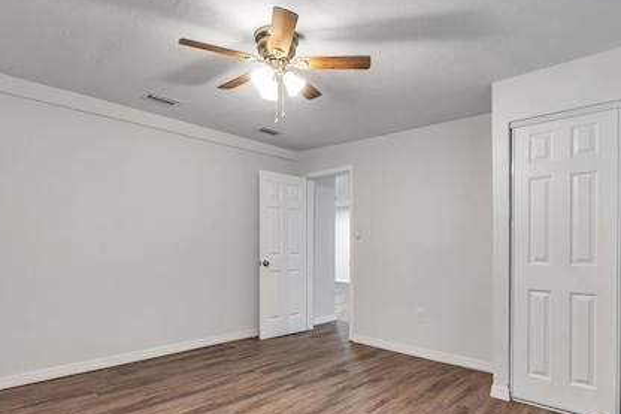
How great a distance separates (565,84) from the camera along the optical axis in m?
2.91

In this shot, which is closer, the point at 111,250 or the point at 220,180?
the point at 111,250

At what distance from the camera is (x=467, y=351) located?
3.70m

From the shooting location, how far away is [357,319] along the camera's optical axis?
15.4 ft

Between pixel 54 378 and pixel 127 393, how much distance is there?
0.84 meters

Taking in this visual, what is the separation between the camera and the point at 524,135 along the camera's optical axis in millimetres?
3068

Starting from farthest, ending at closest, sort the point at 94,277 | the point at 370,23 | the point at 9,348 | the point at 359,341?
1. the point at 359,341
2. the point at 94,277
3. the point at 9,348
4. the point at 370,23

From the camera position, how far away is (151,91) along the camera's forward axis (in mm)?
3576

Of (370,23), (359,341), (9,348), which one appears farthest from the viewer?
(359,341)

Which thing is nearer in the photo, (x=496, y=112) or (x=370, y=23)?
(x=370, y=23)

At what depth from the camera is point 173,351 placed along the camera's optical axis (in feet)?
13.3

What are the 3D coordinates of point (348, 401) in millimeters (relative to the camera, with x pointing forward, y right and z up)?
(2819, 300, -1537)

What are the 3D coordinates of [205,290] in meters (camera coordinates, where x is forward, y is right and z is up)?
(4.44, -1.26, -1.02)

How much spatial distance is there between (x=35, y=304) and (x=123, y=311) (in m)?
0.76

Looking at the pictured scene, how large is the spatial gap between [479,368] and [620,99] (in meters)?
2.53

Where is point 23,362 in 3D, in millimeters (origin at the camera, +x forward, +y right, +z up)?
(3102, -2462, -1340)

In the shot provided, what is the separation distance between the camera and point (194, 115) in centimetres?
420

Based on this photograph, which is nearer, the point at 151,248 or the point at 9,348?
the point at 9,348

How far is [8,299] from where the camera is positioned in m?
3.09

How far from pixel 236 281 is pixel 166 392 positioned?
1887 mm

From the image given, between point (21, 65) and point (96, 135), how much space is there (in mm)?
821

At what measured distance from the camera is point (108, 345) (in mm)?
3613

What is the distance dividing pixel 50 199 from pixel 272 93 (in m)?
2.36
